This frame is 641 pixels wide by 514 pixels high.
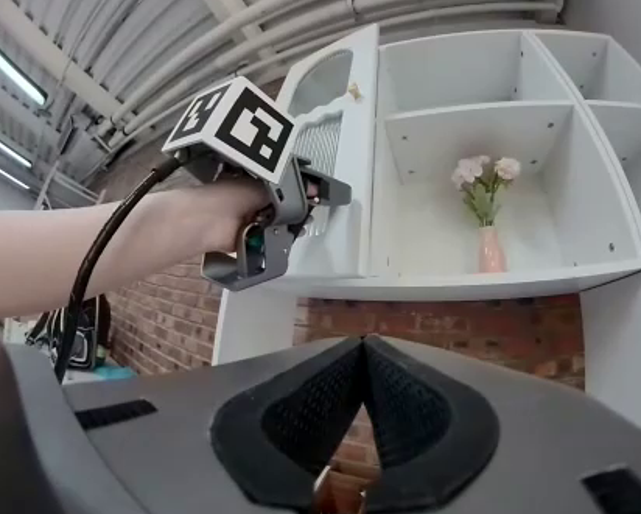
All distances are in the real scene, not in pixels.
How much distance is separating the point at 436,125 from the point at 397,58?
0.322 metres

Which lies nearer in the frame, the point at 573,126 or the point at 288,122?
the point at 288,122

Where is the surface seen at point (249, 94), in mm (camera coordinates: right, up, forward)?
(-58, 120, 153)

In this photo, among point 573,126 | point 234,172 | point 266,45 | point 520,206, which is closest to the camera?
point 234,172

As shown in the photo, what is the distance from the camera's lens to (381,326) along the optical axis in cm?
60.0

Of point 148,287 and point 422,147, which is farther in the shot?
point 148,287

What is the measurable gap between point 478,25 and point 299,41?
1.024 metres

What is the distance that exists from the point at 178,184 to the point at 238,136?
148.4cm

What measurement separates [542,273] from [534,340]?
34.2cm

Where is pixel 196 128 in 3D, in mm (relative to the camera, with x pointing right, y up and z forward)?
(-93, 88, 149)

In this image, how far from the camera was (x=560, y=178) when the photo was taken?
1.080ft

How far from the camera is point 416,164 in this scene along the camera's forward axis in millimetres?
503

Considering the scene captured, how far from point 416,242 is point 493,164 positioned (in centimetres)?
25.8

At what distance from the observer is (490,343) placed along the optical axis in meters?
0.463

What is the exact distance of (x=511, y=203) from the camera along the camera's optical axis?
457 millimetres

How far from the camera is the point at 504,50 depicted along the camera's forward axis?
364mm

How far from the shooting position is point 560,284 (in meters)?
0.245

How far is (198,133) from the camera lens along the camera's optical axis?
144 mm

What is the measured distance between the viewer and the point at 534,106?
0.877ft

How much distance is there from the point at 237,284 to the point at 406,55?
2.332ft

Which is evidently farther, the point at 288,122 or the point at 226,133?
the point at 288,122

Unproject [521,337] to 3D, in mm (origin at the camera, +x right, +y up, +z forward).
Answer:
(464, -211, 430)

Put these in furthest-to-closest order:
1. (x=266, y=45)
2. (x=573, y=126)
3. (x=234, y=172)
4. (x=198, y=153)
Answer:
1. (x=266, y=45)
2. (x=573, y=126)
3. (x=234, y=172)
4. (x=198, y=153)
